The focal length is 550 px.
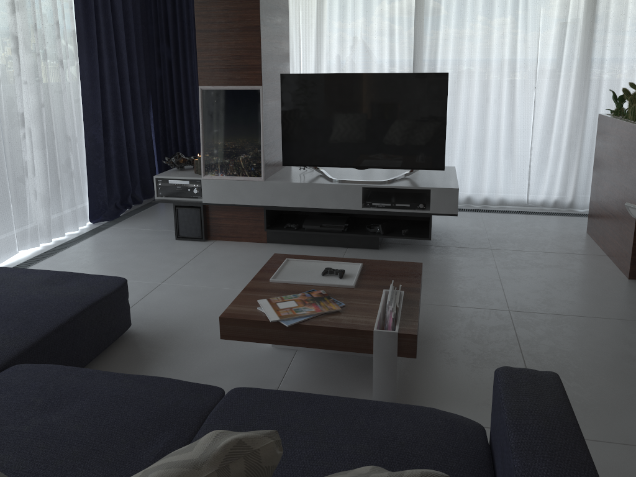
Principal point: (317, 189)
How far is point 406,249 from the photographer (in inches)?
161

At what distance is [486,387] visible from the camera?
234 centimetres

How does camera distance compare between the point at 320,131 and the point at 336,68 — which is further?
the point at 336,68

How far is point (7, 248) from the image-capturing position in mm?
3890

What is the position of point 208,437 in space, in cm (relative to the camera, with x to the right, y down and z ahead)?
(-21, 49, 107)

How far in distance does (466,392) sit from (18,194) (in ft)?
11.0

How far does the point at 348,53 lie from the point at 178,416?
13.9 ft

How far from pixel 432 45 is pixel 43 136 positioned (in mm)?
3389

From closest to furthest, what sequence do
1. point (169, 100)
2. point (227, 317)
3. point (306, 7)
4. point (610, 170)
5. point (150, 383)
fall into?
point (150, 383) < point (227, 317) < point (610, 170) < point (306, 7) < point (169, 100)

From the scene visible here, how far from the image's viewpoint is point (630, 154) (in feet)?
11.6

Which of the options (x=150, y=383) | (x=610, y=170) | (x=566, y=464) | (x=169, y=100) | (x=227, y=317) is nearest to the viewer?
(x=566, y=464)

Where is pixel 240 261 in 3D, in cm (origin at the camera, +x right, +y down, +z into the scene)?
(-55, 51, 387)

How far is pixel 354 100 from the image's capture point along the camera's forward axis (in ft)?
13.3

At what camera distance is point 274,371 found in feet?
8.12

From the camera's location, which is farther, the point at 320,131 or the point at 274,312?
the point at 320,131

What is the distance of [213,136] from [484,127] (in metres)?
2.55

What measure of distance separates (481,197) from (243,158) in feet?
8.04

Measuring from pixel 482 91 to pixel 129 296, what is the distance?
355 centimetres

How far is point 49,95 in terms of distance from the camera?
423 cm

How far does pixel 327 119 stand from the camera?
4.11m

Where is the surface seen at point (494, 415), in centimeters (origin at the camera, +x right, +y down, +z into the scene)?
(49, 63, 153)

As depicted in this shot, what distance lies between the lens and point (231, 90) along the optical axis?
160 inches

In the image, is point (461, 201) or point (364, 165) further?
point (461, 201)
